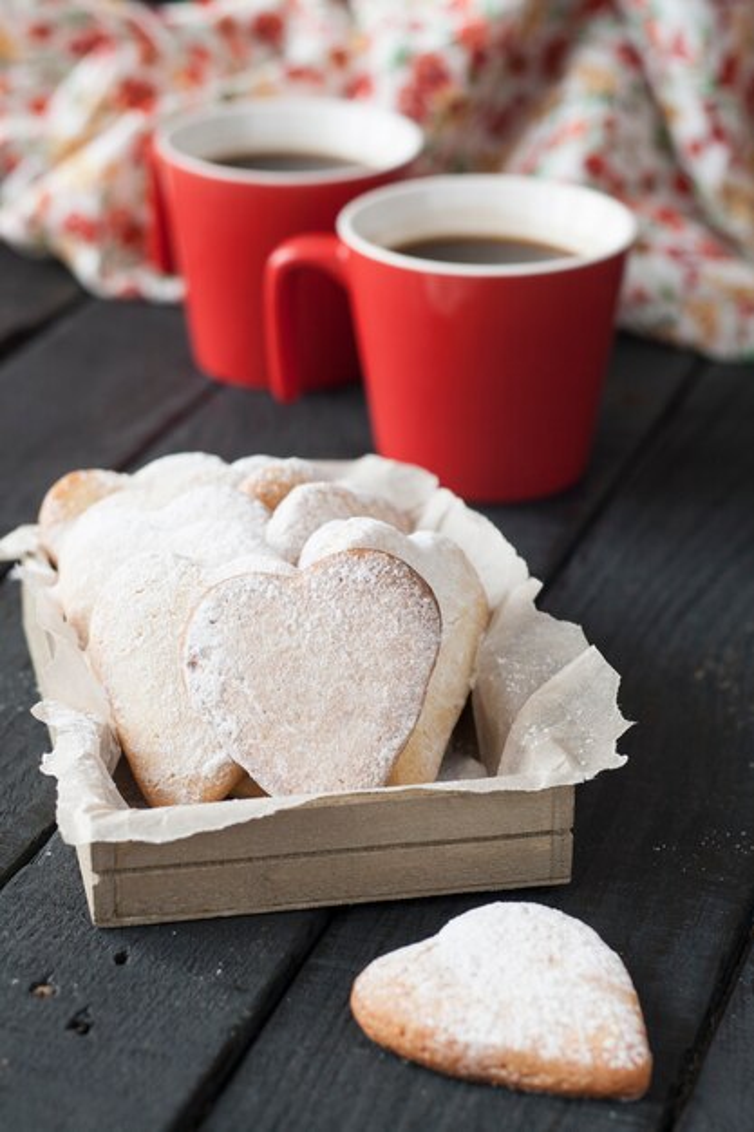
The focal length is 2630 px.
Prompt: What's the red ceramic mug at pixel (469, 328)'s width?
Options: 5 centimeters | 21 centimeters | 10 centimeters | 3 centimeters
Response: 10 centimeters

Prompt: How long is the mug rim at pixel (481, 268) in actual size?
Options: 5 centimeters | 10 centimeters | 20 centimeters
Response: 10 centimeters

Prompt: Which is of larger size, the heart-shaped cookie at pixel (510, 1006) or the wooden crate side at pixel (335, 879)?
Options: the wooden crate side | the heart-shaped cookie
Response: the wooden crate side

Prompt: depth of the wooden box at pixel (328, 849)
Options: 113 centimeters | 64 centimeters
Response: 64 centimeters

